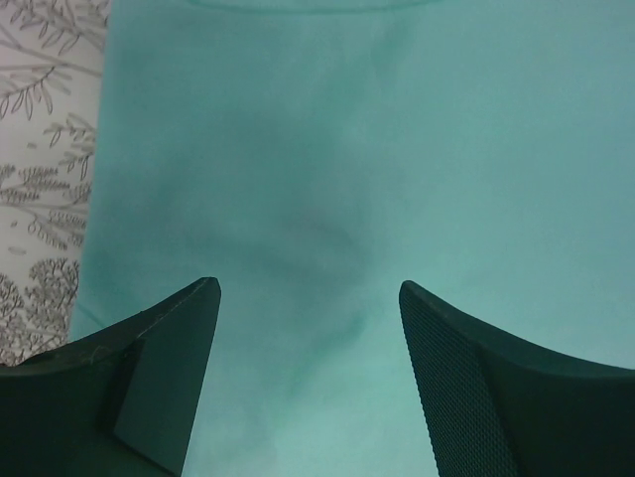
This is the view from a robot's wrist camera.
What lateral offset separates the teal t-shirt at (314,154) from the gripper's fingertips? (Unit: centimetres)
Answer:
Right 0.3 cm
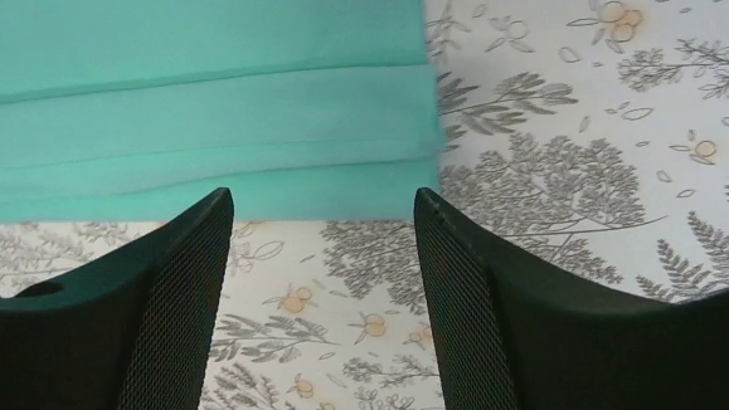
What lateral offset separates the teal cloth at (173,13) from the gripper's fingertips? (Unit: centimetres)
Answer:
Left 7.4 cm
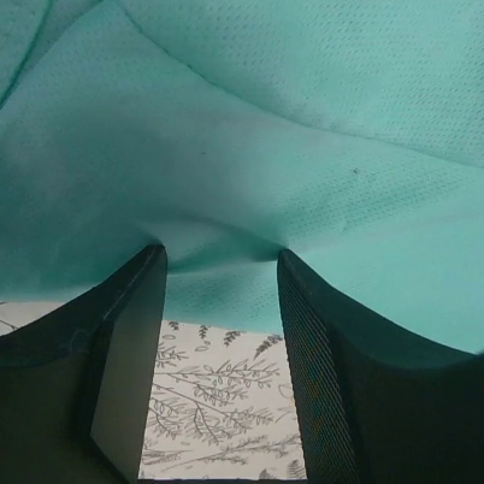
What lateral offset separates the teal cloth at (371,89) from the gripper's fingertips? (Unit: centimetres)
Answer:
Right 3.9 cm
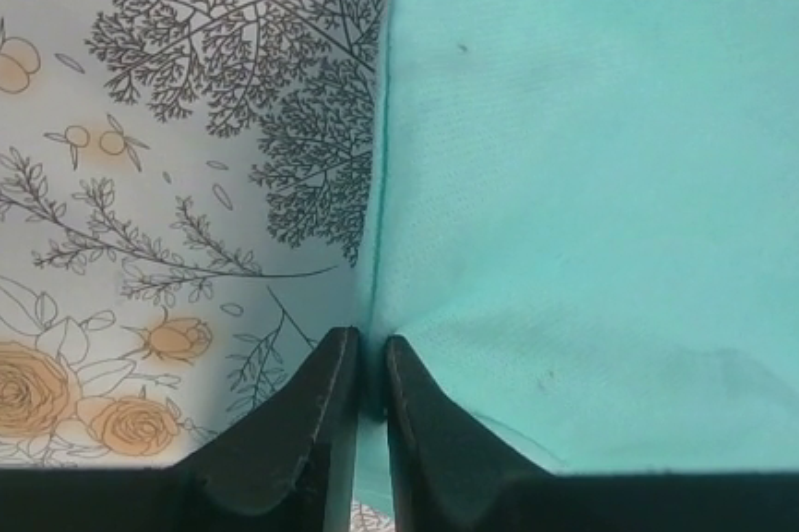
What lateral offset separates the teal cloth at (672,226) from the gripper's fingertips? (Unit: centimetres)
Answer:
Right 9.8 cm
